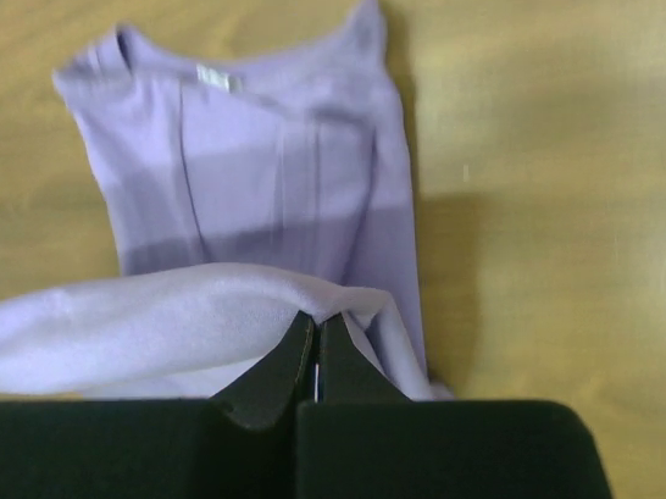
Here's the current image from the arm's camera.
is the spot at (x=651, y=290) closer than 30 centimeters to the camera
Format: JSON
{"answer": true}
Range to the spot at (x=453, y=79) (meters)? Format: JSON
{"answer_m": 0.227}
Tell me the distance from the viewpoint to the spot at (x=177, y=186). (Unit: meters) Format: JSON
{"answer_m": 0.313}
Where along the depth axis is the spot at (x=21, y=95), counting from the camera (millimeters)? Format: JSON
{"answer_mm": 368}
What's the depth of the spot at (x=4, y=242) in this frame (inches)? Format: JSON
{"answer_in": 17.2}
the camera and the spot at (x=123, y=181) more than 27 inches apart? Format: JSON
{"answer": false}
